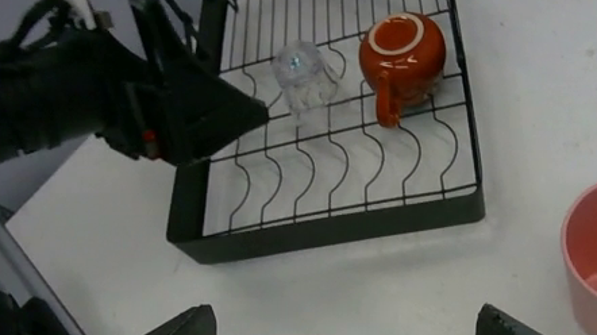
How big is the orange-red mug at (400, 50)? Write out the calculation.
True span ≈ 8.2 cm
Endpoints: (390, 17), (418, 103)
Span in the image = √((418 - 390)² + (103 - 17)²) = 90 px
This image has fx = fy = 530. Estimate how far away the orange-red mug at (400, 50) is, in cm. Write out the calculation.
Depth = focal length · true span / span in the image = 530 · 8.2 / 90 = 48.3 cm
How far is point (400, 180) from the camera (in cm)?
50.8
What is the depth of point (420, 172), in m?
0.504
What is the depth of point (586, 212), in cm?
33.0
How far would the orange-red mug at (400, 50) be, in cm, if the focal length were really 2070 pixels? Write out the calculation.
Depth = focal length · true span / span in the image = 2070 · 8.2 / 90 = 188.6 cm
